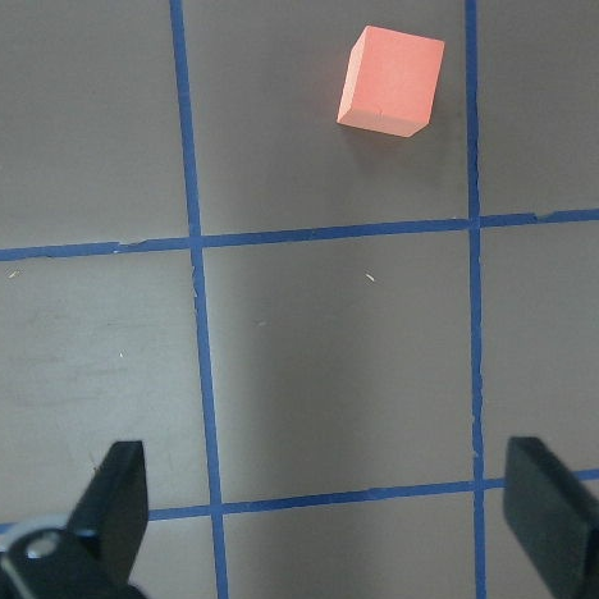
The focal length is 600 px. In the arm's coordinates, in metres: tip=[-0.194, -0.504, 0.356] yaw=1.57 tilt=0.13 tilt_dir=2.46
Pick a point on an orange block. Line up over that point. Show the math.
Orange block: pixel (392, 77)
Spot straight below the gripper: (271, 305)
Offset right in the picture ~ 0.088 m
Offset up in the picture ~ 0.173 m
Picture right, in the arm's axes = (cos(yaw), sin(yaw)) = (cos(1.57), sin(1.57)) = (0.001, 1.000)
Picture up, in the arm's axes = (-sin(yaw), cos(yaw)) = (-1.000, 0.001)
Move = offset right * picture right + offset up * picture up = 0.088 * (0.001, 1.000) + 0.173 * (-1.000, 0.001) = (-0.173, 0.088) m
Target = tip + move = (-0.194, -0.504) + (-0.173, 0.088) = (-0.367, -0.416) m
Distance to move = sqrt((-0.173)**2 + 0.088**2) = 0.194 m
Lined up before moving (within 0.02 m)? 0.194 >= 0.02, so no
